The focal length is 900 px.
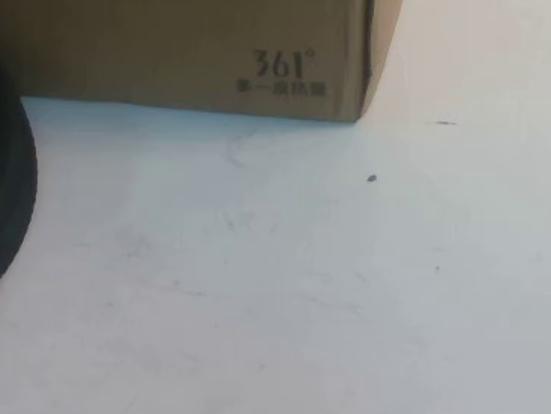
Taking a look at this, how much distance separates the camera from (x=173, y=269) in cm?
31.4

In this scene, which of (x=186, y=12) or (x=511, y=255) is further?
(x=186, y=12)

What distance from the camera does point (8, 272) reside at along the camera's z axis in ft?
1.04

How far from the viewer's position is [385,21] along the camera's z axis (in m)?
0.37

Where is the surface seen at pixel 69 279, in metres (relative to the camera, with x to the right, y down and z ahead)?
(-0.070, 0.025, 0.312)

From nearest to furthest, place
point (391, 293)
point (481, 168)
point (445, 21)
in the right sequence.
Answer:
point (391, 293) < point (481, 168) < point (445, 21)

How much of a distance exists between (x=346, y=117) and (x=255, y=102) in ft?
0.13

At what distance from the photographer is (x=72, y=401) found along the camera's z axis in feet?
0.90

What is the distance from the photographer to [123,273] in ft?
1.03

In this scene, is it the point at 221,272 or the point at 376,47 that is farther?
the point at 376,47

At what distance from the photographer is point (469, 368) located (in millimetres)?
277

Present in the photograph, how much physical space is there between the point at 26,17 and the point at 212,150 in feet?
0.33

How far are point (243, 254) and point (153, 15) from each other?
11.2 centimetres

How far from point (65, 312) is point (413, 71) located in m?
0.19

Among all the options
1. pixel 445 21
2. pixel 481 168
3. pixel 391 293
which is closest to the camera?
pixel 391 293

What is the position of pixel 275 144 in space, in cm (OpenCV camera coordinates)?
(0.0, -2.5, 36.4)

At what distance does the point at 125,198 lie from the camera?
0.34 meters

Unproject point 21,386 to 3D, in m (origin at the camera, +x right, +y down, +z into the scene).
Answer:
(-0.076, 0.054, 0.279)

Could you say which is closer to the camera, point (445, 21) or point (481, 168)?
point (481, 168)

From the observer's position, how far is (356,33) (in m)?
0.35

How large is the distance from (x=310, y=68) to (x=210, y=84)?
0.150ft

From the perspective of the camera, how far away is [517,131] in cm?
36.4

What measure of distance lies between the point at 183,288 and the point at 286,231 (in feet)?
0.14
